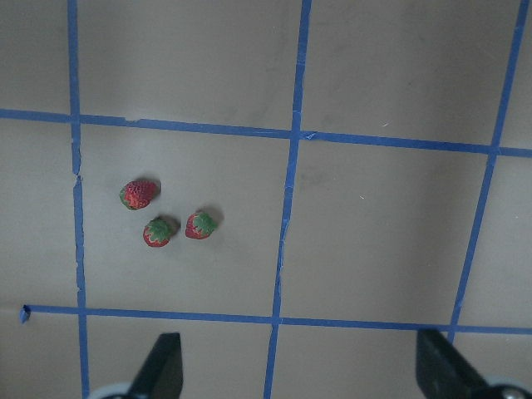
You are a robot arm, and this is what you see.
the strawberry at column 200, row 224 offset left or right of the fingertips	Left: 8.9 cm
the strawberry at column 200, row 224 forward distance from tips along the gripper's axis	26.9 cm
